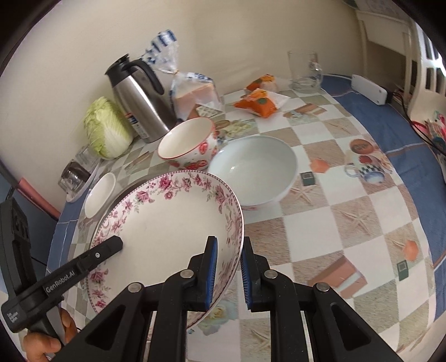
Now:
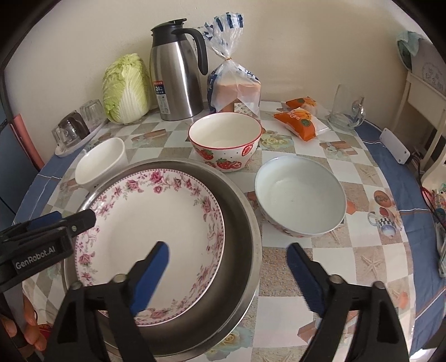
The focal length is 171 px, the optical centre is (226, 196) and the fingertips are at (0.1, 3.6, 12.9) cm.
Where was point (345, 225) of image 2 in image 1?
[318, 185]
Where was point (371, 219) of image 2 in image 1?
[349, 171]
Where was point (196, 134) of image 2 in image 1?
[162, 150]
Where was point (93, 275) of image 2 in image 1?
[105, 292]
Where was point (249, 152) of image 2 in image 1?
[207, 149]
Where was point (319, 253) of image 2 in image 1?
[291, 219]
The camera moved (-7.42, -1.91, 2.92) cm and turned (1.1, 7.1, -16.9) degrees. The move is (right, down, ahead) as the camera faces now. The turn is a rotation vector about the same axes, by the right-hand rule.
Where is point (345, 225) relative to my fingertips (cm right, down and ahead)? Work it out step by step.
Same point in image 1: (318, 185)
Lens distortion: too large to triangulate
Estimated depth: about 20.5 cm
Right of the camera: about 17.6 cm
Down from the camera: about 4.3 cm
From the fingertips = (right, down, depth) - fingertips = (17.6, 4.3, 20.5) - (0.1, 3.6, 12.9) = (17.5, 0.7, 7.6) cm
Between the fingers? no
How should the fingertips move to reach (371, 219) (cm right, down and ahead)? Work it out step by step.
Same point in image 1: (349, 171)
Lens distortion: too large to triangulate
Estimated depth: about 20.4 cm
Right of the camera: about 23.8 cm
Down from the camera: about 3.8 cm
From the fingertips = (right, down, depth) - fingertips = (23.8, 3.8, 20.4) - (0.1, 3.6, 12.9) = (23.7, 0.2, 7.5) cm
Between the fingers? no
